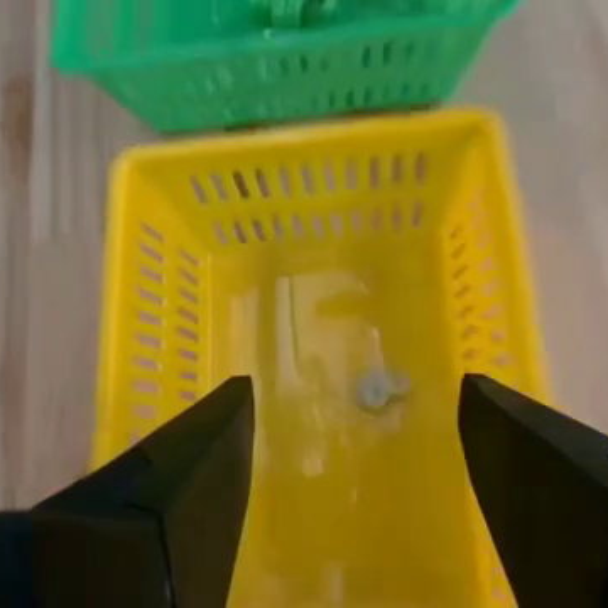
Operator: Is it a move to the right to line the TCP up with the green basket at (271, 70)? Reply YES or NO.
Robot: NO
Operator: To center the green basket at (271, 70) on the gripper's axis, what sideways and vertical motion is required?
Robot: left by 1.0 inches; up by 2.5 inches
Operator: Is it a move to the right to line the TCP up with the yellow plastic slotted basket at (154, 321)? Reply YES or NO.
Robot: NO
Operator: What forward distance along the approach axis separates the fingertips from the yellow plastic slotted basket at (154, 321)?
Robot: 2.3 inches
